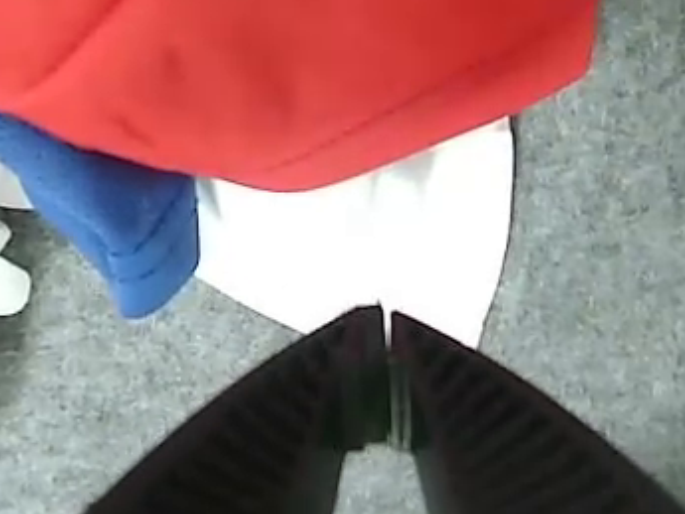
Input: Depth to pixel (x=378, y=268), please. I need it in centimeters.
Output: 19.1
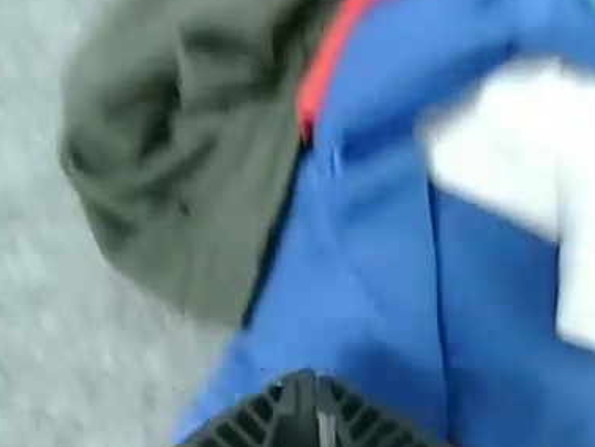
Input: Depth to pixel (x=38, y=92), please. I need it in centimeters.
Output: 25.9
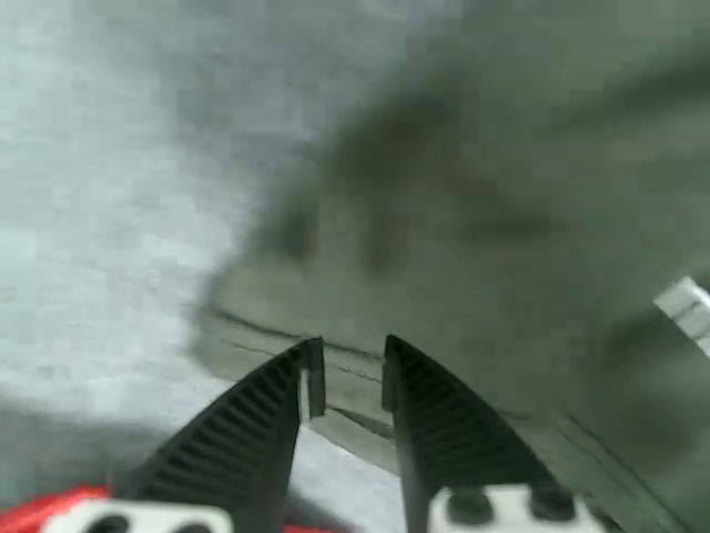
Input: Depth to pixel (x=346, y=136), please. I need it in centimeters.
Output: 14.4
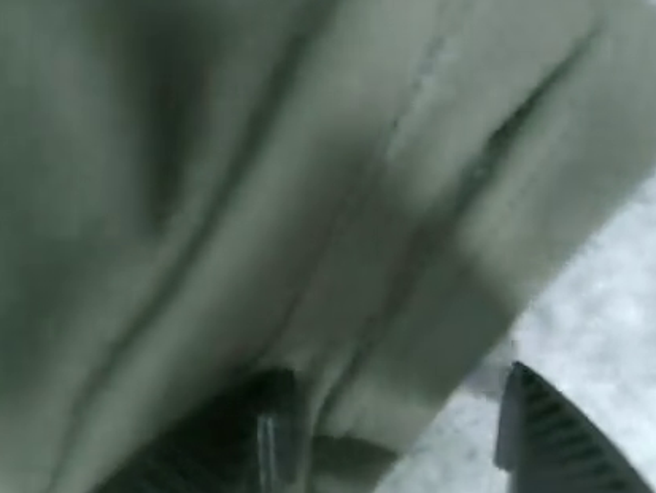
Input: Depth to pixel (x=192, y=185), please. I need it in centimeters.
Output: 10.3
